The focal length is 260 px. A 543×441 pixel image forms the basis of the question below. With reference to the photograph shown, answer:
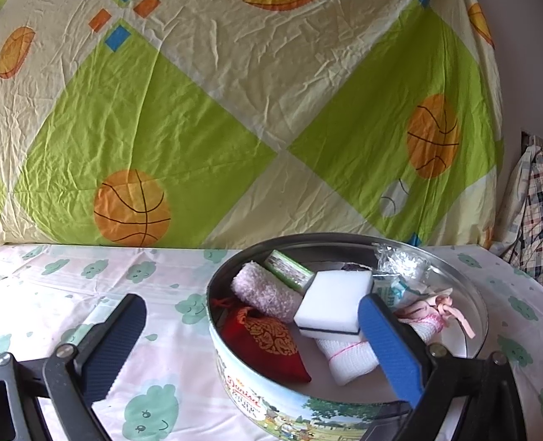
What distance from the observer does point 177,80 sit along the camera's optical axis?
31.6 cm

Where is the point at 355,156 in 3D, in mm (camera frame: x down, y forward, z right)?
(-107, 407, 142)

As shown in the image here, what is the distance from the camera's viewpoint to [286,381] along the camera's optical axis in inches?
6.59

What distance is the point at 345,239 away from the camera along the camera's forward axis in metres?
0.342

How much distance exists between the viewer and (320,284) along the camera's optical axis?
0.213 m

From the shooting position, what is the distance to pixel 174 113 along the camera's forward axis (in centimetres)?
33.2

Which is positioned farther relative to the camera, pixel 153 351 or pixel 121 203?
pixel 121 203

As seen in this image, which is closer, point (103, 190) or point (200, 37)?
point (200, 37)

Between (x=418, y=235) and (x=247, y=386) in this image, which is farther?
(x=418, y=235)

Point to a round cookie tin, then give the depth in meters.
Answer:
(280, 393), 0.113 meters

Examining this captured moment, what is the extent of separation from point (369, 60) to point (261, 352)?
1.381ft

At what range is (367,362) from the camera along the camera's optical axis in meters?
0.160

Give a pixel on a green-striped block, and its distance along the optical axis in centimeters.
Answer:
(288, 269), 27.6 centimeters

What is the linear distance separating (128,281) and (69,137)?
26.7cm

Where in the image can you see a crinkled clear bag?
(401, 261)

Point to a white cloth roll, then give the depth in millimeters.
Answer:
(347, 360), 170 millimeters

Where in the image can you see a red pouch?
(267,343)

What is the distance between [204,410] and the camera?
0.501 feet

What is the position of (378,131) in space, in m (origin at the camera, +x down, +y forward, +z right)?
(-0.151, 0.394, 0.186)

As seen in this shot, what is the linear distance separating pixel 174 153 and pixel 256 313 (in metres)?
0.264

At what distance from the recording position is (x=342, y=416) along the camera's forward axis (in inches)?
3.93

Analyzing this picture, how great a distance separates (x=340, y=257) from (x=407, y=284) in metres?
0.157

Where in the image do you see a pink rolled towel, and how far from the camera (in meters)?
[265,293], 0.219 meters
